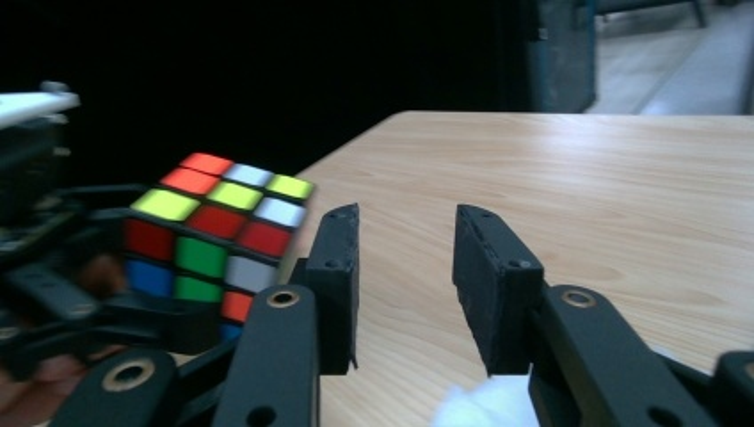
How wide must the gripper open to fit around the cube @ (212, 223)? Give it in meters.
Around 0.060 m
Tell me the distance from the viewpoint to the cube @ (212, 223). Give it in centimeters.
Around 14.3 cm
